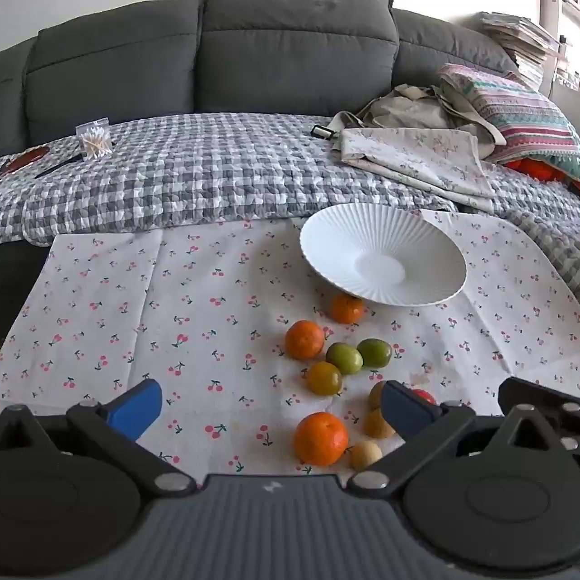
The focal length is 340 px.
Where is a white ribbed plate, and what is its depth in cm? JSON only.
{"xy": [385, 234], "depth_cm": 45.0}
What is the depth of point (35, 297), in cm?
37.9
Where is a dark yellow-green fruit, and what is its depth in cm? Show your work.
Location: (323, 379)
Opposite edges: (305, 378), (342, 378)
Size in pixels = 342 − 305 = 37 px
True size ≈ 3.2 cm
Distance from the camera = focal length × true size / size in pixels = 340 × 3.2 / 37 = 29.4 cm
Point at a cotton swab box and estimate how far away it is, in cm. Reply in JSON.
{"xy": [93, 139], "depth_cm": 55.1}
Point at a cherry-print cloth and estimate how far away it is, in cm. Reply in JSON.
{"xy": [118, 316], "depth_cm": 35.9}
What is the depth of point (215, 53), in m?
0.762
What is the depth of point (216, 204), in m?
0.481
